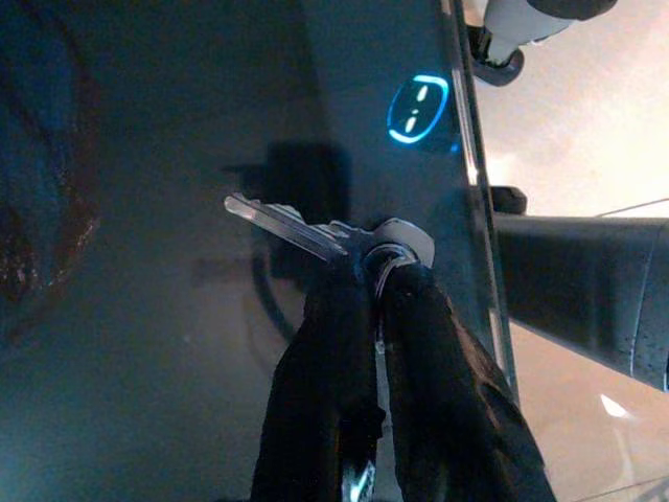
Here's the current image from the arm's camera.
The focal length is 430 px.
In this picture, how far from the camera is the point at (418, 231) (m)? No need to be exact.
Maybe 0.11 meters.
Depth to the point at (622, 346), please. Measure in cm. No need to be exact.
The camera is 19 centimeters from the point at (622, 346).
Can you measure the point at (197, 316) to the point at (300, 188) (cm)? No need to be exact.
Straight line: 5 centimeters.
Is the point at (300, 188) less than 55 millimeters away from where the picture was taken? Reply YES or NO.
NO.
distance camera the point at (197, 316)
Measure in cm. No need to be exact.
Depth: 14 centimeters.
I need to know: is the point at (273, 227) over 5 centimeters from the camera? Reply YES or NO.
YES.
